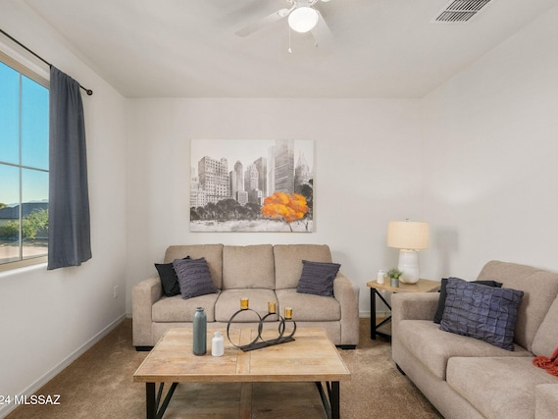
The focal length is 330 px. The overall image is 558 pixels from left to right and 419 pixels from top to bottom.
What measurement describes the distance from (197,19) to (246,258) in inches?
93.7

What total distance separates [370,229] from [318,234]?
0.67 m

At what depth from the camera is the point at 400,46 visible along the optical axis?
280cm

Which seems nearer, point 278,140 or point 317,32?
point 317,32

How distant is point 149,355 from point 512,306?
7.64 feet

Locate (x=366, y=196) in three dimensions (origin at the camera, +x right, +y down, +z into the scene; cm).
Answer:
(112, -16, 416)

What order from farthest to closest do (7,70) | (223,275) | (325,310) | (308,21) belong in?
(223,275), (325,310), (7,70), (308,21)

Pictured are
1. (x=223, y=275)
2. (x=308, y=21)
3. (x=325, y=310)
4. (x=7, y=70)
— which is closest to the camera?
(x=308, y=21)

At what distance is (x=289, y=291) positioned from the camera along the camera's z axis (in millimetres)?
3473

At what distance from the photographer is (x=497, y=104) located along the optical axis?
2.80 metres

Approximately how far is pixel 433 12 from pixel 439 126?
5.56 ft

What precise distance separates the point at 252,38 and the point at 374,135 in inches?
83.3

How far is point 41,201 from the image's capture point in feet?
8.66

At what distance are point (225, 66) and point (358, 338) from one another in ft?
9.65

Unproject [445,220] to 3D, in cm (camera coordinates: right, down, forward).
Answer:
(188, 12, 361)

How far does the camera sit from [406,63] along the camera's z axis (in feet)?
10.3

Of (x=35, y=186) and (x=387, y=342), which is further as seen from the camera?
(x=387, y=342)

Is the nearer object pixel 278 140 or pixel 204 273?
pixel 204 273

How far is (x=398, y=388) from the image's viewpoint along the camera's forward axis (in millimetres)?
2470

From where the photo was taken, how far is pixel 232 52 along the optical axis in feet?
9.58

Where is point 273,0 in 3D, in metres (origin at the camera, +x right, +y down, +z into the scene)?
(-0.04, -1.40, 2.19)

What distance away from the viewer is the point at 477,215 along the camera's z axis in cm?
307

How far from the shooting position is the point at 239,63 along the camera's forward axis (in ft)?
10.3
